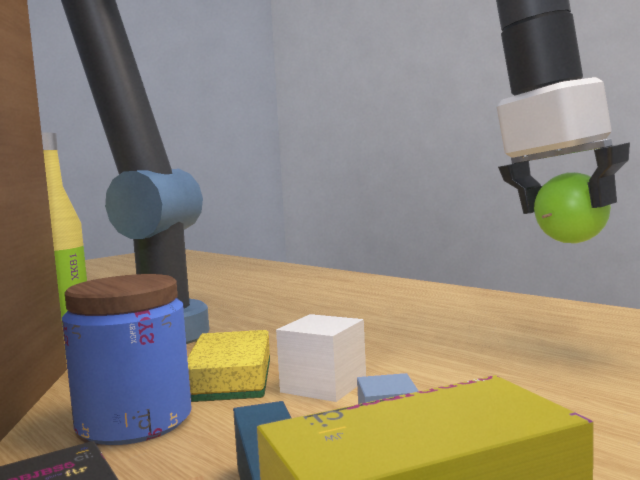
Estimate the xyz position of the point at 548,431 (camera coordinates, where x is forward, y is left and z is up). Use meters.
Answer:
(0.251, -0.093, -0.078)

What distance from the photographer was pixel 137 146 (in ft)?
2.146

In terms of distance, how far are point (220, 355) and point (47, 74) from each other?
3063 mm

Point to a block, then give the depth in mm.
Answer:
(321, 356), 487 mm

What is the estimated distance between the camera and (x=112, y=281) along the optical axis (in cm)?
46.3

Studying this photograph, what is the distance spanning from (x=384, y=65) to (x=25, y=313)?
2810 millimetres

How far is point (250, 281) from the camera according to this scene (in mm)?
1012

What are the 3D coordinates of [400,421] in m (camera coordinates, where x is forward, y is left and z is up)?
(0.268, -0.035, -0.079)

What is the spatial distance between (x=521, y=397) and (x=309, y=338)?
228mm

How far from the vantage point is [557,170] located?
2.384m

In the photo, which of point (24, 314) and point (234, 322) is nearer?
point (24, 314)

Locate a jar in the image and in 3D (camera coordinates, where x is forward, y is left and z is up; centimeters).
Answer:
(126, 358), at (41.7, 13.1, -8.0)

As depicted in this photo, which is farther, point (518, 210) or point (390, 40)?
point (390, 40)

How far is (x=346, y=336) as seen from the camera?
0.498 metres

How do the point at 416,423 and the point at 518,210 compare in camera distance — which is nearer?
the point at 416,423

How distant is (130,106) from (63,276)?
0.191 m

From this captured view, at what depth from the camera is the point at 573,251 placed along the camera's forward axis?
236.9cm

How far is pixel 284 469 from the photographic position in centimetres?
23.7

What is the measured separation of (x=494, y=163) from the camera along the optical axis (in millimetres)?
2621
